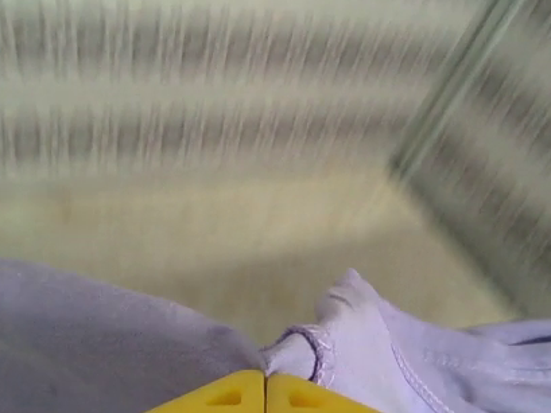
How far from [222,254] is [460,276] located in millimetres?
366

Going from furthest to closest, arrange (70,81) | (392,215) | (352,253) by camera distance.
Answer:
1. (392,215)
2. (352,253)
3. (70,81)

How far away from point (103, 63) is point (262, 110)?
0.240m

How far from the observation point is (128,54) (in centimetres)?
58.1

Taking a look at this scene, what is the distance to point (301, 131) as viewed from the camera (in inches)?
31.84

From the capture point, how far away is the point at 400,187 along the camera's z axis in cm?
91.7

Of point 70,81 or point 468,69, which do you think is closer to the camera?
point 70,81

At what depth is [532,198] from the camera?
0.795m

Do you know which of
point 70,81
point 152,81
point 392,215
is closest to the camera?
point 70,81

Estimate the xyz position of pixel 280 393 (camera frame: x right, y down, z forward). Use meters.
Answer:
(0.001, 0.029, 0.082)

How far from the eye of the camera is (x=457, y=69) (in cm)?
85.5

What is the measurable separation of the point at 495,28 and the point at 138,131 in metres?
0.551

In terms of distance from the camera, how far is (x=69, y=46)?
0.541 m

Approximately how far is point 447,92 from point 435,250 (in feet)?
0.873

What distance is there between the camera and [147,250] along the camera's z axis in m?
0.635

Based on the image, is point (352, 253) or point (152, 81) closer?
point (152, 81)

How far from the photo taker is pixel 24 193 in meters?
0.634

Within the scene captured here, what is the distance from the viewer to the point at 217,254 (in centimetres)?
66.8

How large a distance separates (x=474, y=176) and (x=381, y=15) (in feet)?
1.045

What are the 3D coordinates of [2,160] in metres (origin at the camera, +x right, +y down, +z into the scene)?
(-0.313, -0.052, 0.596)

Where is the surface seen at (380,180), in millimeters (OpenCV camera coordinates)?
(179, -44, 910)

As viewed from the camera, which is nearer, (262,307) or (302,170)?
(262,307)

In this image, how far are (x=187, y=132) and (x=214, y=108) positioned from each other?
0.158ft
